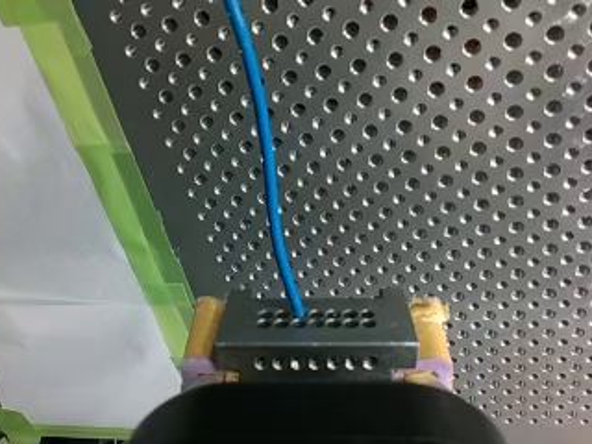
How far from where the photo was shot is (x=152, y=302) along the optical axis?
18.56 inches

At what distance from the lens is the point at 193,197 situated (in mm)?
392

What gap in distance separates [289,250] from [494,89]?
0.18m

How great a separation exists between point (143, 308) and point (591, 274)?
0.35 meters

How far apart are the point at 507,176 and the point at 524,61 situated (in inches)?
2.78

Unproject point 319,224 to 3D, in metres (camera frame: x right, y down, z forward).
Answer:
(0.016, 0.002, 0.384)

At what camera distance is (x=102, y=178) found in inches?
15.69

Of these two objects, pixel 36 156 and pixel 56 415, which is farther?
pixel 56 415

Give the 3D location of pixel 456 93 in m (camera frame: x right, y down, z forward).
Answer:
(0.089, -0.071, 0.309)

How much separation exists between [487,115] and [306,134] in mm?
107

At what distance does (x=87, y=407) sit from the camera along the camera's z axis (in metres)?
0.61

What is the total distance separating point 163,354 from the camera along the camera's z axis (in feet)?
1.68

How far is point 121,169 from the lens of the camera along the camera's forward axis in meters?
0.39

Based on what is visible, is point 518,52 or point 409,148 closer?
point 518,52

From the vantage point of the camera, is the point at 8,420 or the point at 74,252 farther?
the point at 8,420

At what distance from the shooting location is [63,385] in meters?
0.60

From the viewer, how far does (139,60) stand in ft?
1.10

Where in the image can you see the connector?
[315,337]
